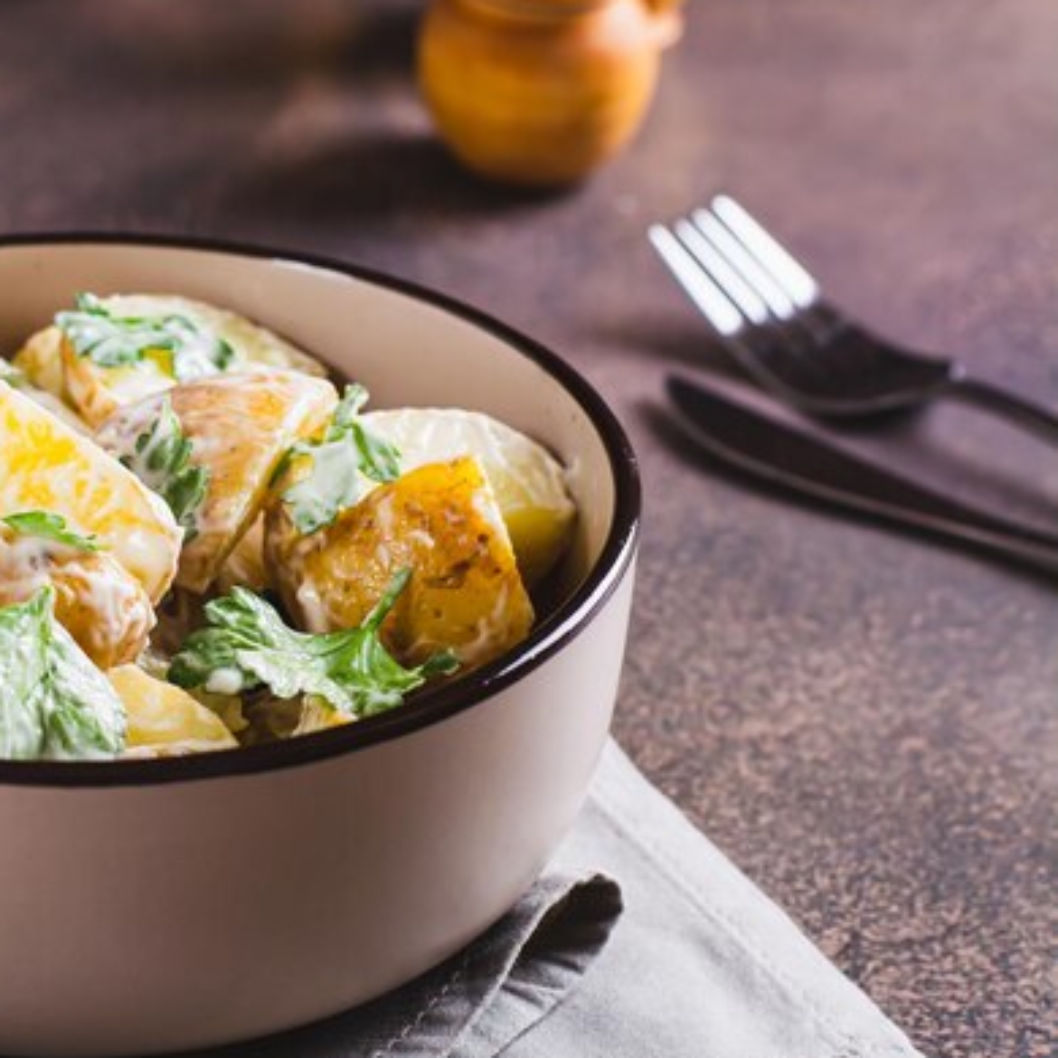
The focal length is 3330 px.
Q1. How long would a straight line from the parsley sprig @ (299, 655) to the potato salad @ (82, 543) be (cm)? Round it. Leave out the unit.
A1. 3

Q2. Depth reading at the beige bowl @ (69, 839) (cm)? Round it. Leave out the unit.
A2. 42

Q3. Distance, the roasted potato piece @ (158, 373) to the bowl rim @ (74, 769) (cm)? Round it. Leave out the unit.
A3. 13

